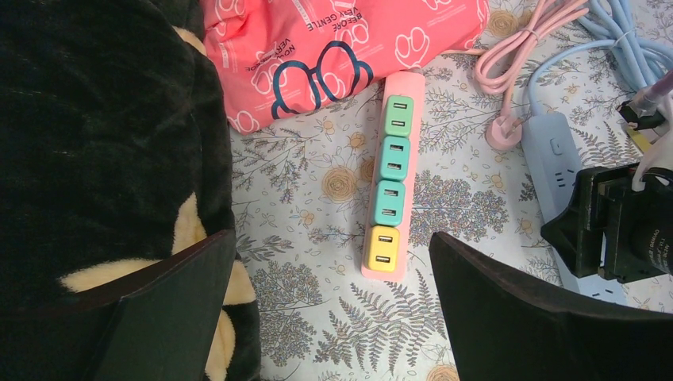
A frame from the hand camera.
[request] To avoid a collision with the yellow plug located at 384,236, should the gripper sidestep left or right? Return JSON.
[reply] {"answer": "left"}
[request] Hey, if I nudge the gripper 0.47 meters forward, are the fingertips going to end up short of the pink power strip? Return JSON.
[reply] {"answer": false}
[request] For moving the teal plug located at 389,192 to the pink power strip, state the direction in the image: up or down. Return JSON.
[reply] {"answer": "up"}
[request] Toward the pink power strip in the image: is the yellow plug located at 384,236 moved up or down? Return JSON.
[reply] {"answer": "up"}
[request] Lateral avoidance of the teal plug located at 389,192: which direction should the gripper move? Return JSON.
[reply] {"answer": "left"}
